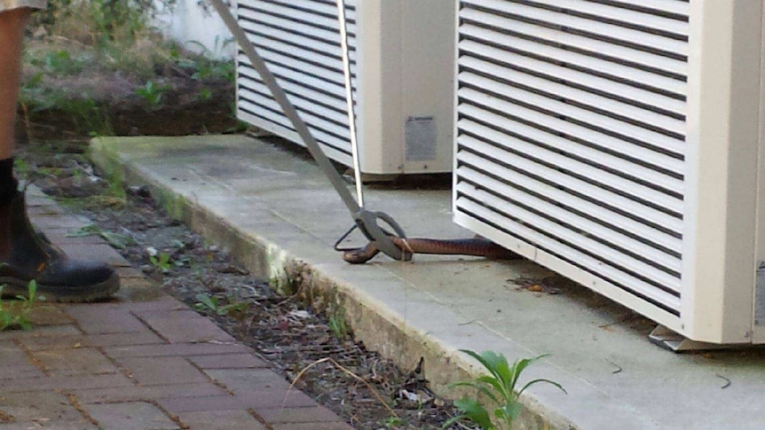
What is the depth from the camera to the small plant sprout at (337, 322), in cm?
568.9
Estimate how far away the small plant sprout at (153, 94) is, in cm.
1081.4
